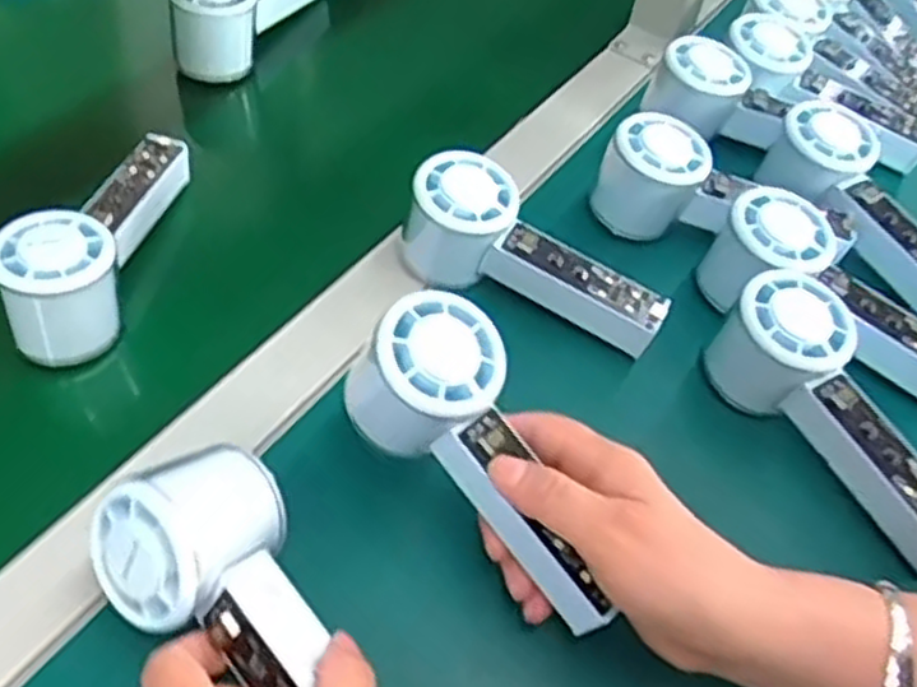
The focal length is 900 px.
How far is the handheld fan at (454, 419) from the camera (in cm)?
39.7
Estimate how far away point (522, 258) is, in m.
0.485
